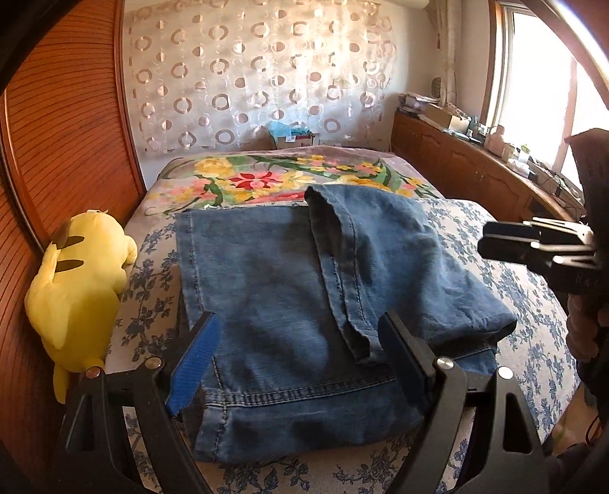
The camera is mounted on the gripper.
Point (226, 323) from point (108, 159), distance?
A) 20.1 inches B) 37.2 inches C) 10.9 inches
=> B) 37.2 inches
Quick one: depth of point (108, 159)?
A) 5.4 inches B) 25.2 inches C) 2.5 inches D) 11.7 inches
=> B) 25.2 inches
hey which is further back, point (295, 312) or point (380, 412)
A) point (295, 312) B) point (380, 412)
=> A) point (295, 312)
